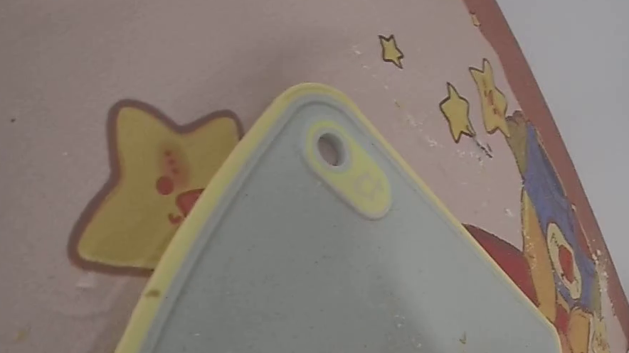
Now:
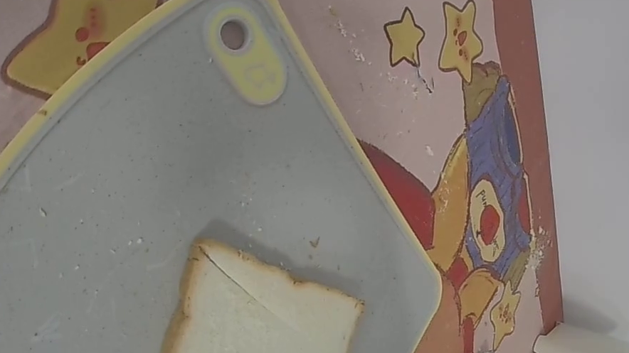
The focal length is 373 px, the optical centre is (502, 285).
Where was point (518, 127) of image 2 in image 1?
[553, 164]
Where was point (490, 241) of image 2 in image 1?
[572, 279]
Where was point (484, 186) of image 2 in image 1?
[552, 229]
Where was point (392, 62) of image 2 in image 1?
[455, 139]
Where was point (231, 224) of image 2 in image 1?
[395, 349]
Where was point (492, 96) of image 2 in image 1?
[528, 143]
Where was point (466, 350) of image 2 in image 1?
out of view
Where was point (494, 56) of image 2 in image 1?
[516, 105]
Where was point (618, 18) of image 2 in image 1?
[605, 31]
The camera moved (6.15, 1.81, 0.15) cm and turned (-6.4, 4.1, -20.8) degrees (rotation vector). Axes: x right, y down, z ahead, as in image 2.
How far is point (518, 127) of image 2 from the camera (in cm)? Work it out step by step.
Same point in image 1: (553, 164)
Lens distortion: too large to triangulate
Depth ≈ 37.2 cm
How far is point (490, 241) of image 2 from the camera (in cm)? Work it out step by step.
Same point in image 1: (572, 279)
Lens distortion: small
Corrected for the turn = (572, 279) rotated by (6.4, -4.1, 20.8) degrees = (551, 259)
Parallax in x = 551 − 490 = 61 px
Pixels from centre = 551 − 502 = 49 px
Depth = (focal length × move right − pixels from centre × move ahead) / parallax = (373 × 6.15 − 49 × 0.15) / 61 = (2293.95 − 7.35) / 61 = 2286.6 / 61 = 37.5 cm
